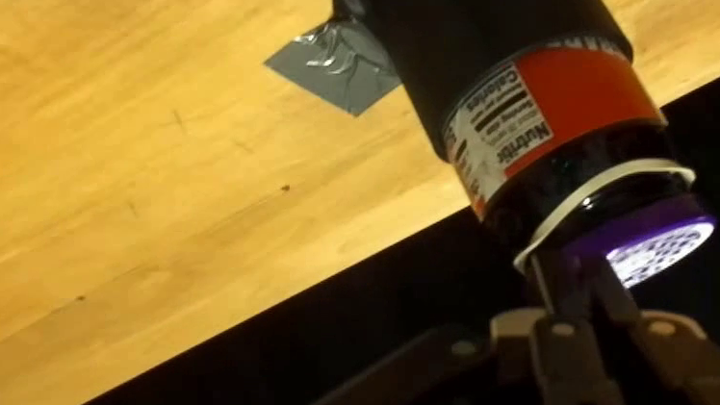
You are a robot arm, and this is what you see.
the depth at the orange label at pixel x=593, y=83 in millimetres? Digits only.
219

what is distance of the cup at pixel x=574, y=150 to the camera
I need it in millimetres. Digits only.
211

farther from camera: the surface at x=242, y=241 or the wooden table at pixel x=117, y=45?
surface at x=242, y=241

